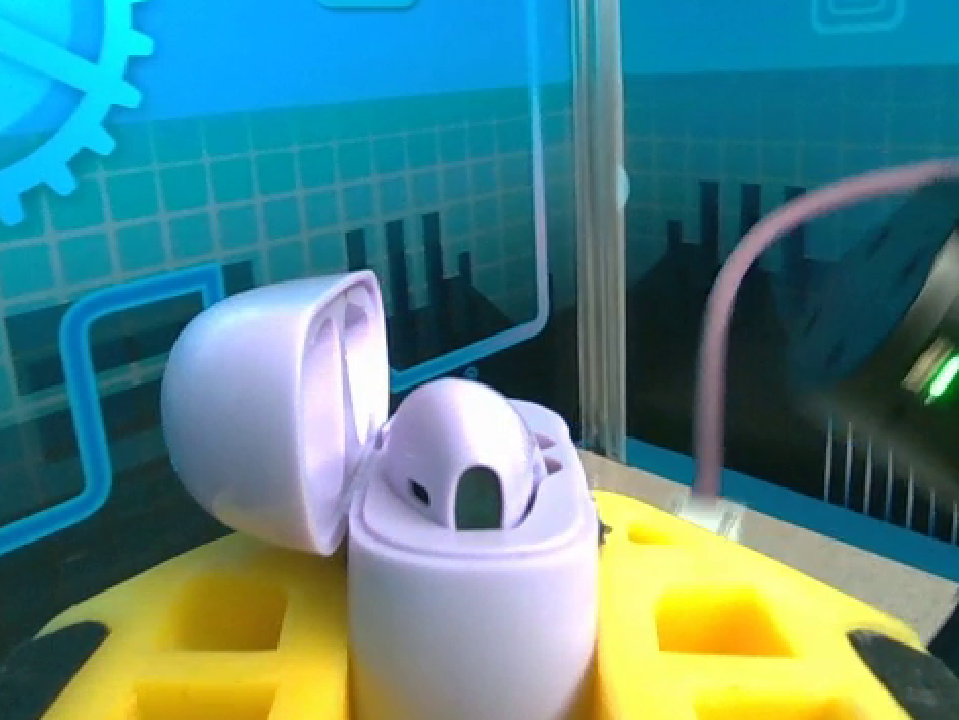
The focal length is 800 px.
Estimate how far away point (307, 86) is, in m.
0.625
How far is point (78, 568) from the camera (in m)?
0.538
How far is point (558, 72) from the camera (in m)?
0.828
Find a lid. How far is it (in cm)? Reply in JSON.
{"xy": [274, 402], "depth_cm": 5.7}
